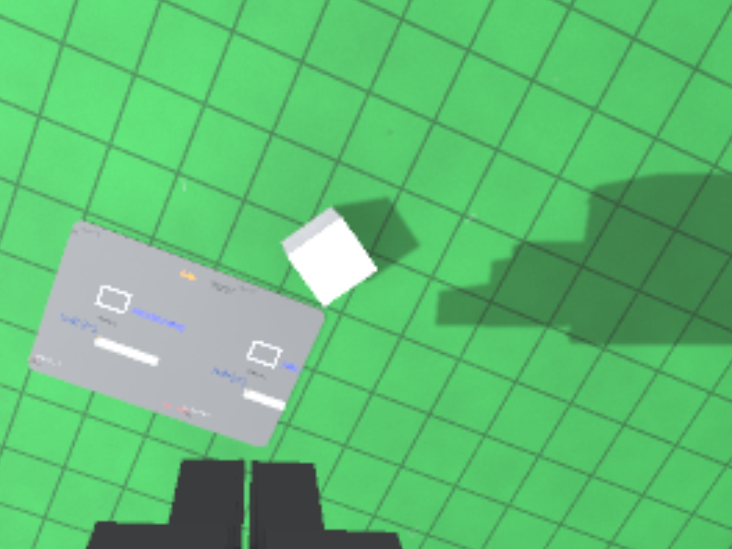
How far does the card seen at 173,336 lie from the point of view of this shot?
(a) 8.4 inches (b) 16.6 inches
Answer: (a) 8.4 inches
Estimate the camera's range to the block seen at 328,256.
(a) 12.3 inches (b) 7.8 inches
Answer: (b) 7.8 inches
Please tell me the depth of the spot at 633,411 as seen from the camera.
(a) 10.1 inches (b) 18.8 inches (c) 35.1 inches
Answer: (a) 10.1 inches
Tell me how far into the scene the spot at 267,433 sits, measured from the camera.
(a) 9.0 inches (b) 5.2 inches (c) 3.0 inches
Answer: (a) 9.0 inches
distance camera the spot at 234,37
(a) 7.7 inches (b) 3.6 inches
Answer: (a) 7.7 inches
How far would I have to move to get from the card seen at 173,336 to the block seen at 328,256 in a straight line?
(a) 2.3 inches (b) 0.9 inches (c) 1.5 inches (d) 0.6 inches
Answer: (a) 2.3 inches
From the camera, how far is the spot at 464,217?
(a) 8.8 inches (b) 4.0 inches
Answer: (a) 8.8 inches
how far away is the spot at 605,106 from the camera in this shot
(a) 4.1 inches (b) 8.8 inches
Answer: (b) 8.8 inches
